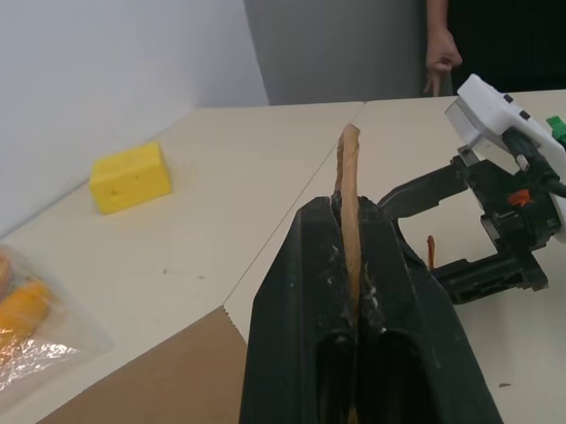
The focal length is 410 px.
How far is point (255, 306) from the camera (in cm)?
6.5
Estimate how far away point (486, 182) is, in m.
0.226
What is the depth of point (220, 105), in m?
0.951
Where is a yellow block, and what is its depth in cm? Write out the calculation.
Location: (132, 176)
Edge pixels: (90, 191), (165, 166)
Span in the image = √((165 − 90)² + (191 − 166)²) = 79 px
Physical span ≈ 10.1 cm
Depth = focal length × physical span / span in the image = 410 × 10.1 / 79 = 52.4 cm
